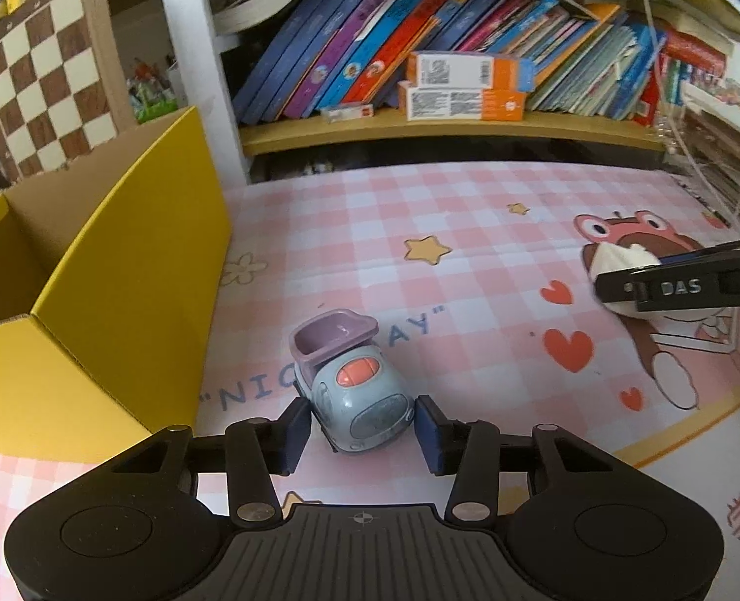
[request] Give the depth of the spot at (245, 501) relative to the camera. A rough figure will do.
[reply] 6 centimetres.
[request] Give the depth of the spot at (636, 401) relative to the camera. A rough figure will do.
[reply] 17 centimetres.
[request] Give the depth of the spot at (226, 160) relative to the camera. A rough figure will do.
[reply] 35 centimetres.
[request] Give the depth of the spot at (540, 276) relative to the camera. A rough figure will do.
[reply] 24 centimetres.
